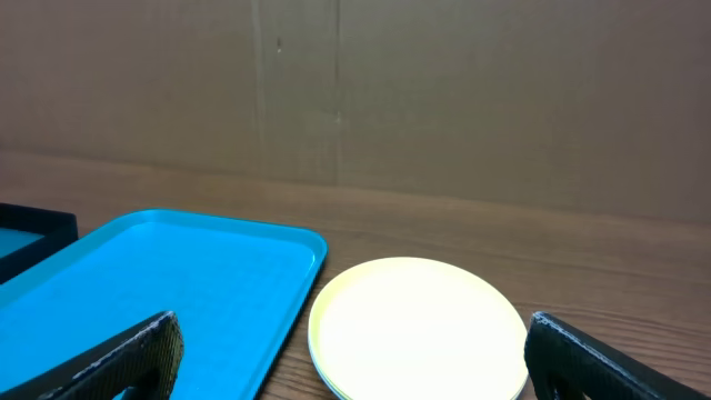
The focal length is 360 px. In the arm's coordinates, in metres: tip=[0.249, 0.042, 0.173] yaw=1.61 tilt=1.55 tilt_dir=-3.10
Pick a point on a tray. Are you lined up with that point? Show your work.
Tray: at (223, 270)
Where the gripper would land, going straight down: below the picture
Offset right in the picture: about -0.147 m
Offset up in the picture: about 0.268 m
Picture right, in the arm's axes = (cos(yaw), sin(yaw)) = (cos(1.61), sin(1.61)) = (-0.039, 0.999)
Picture up, in the arm's axes = (-sin(yaw), cos(yaw)) = (-0.999, -0.039)
Move = offset right * picture right + offset up * picture up = -0.147 * (-0.039, 0.999) + 0.268 * (-0.999, -0.039) = (-0.262, -0.157) m
New position = tip + move = (0.249, 0.042) + (-0.262, -0.157) = (-0.013, -0.115) m
Length of the move = sqrt((-0.262)^2 + (-0.157)^2) = 0.305 m
Lined up (within 0.02 m)? 0.305 >= 0.02, so no
